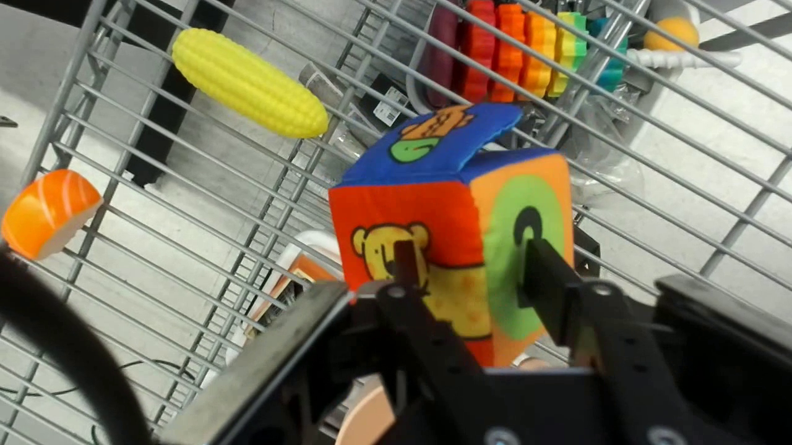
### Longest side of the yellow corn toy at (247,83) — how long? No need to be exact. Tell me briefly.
Approximately 9 centimetres.

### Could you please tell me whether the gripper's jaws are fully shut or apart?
The gripper's jaws are apart.

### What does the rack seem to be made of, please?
The rack seems to be made of metal wire.

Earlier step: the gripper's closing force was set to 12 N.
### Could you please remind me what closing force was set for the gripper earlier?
The closing force was set to 12 N.

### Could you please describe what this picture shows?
A black gripper is at a colourful soft cube with a bear picture on it, above a wire rack with a yellow corn toy and an orange sushi toy nearby.

